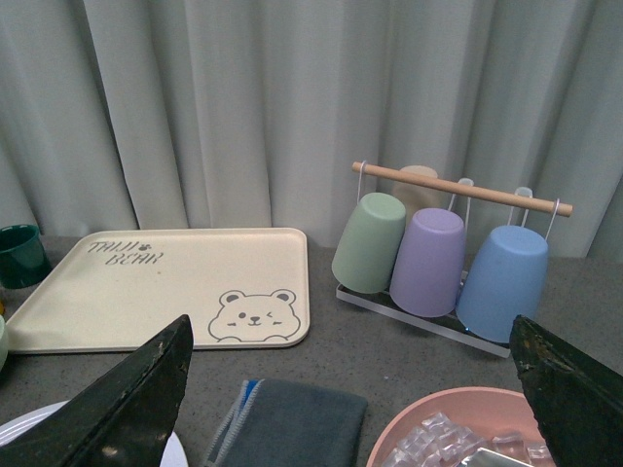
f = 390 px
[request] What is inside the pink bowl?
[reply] Clear, ice-like cubes and a metallic item.
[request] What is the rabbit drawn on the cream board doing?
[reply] It's a bear's face, not a rabbit.
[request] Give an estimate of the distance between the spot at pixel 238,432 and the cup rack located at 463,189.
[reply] 37.6cm
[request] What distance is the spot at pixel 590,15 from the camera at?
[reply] 49.7cm
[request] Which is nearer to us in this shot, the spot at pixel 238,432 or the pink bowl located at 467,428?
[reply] the pink bowl located at 467,428
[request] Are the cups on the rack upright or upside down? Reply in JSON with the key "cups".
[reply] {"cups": "upside down"}
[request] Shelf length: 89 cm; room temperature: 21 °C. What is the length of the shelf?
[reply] 89 cm
